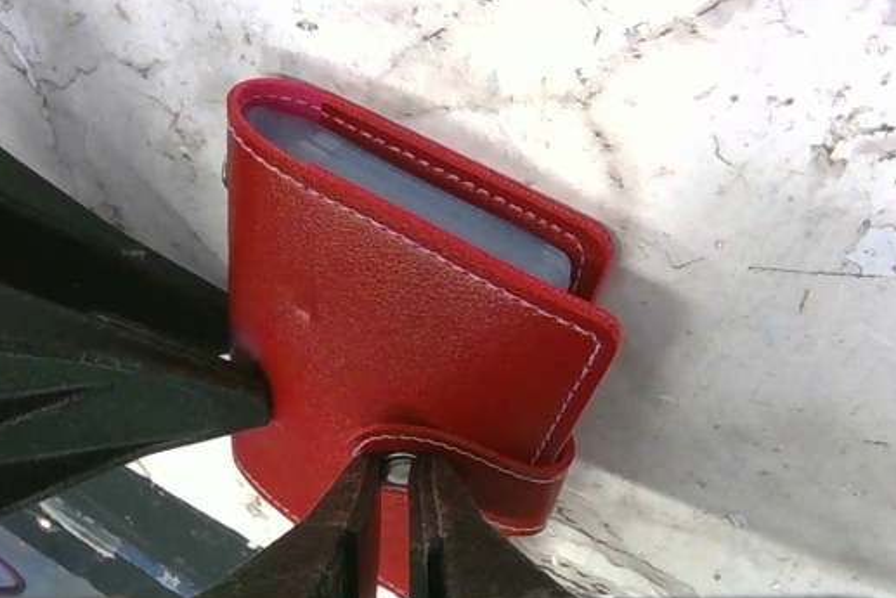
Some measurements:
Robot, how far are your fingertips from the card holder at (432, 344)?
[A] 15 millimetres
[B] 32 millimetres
B
